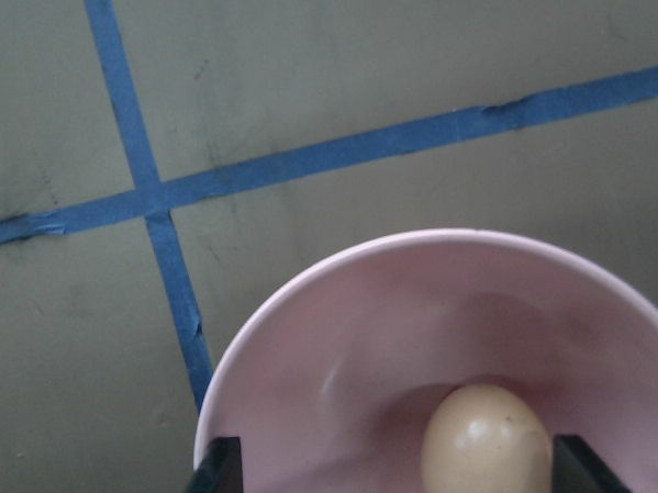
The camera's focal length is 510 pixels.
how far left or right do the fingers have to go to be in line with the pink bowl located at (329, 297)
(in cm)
left by 2.0 centimeters
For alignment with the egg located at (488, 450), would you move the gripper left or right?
right
